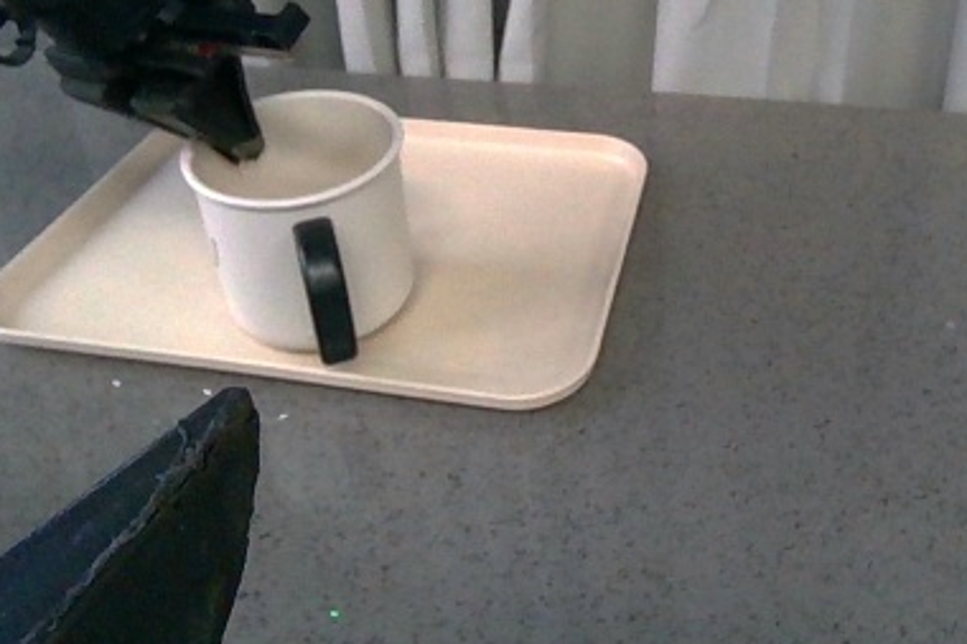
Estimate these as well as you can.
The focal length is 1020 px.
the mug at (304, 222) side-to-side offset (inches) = left: 5.0
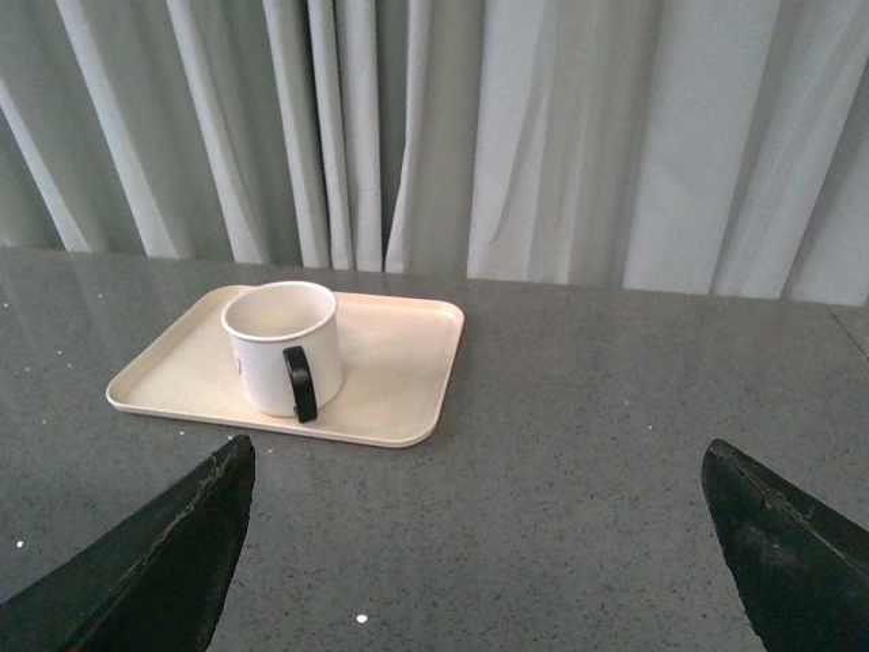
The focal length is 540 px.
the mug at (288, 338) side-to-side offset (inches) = left: 4.7
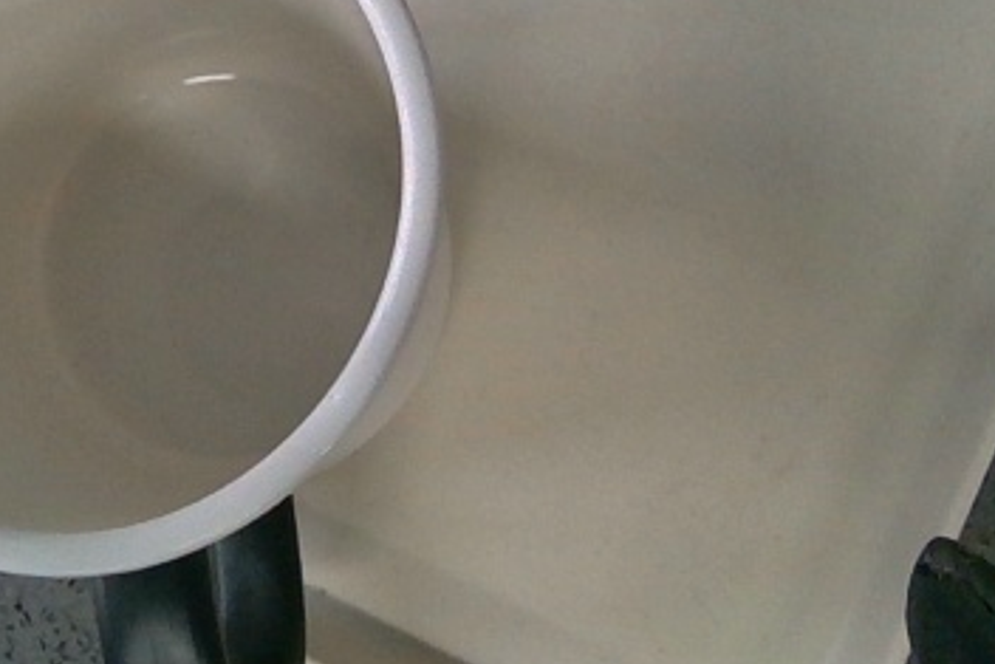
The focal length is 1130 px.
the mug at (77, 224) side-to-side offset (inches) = left: 2.5
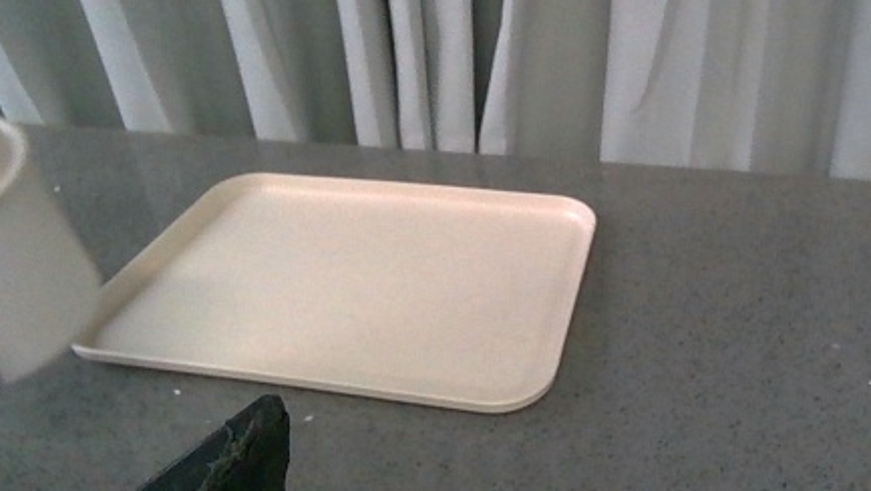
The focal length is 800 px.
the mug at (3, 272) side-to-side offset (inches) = left: 10.0
